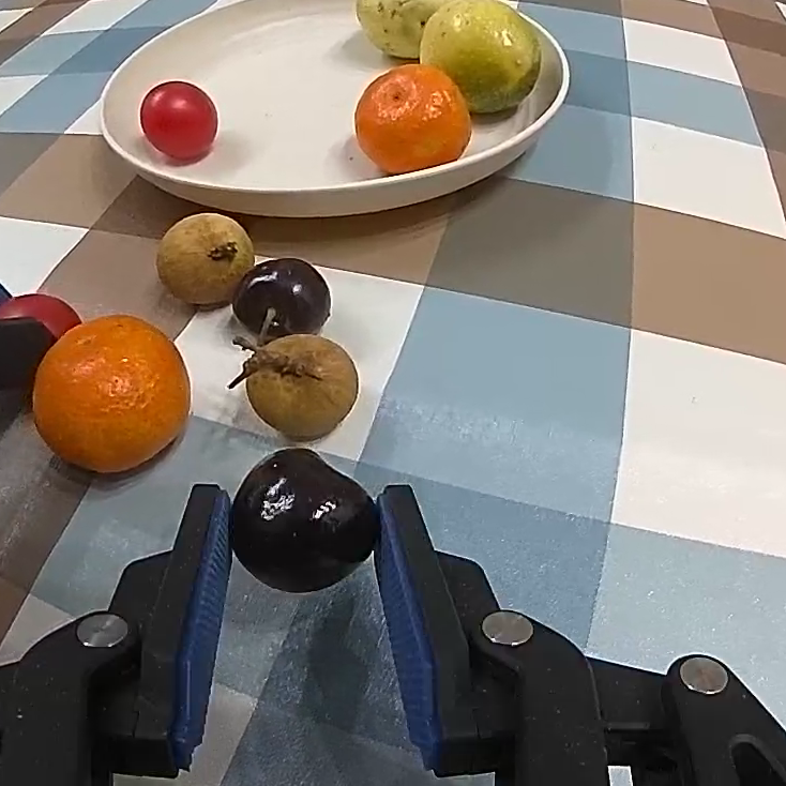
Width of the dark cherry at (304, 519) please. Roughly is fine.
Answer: Approx. 3 centimeters.
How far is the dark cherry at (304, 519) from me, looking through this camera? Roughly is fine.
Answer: Approx. 12 centimeters.
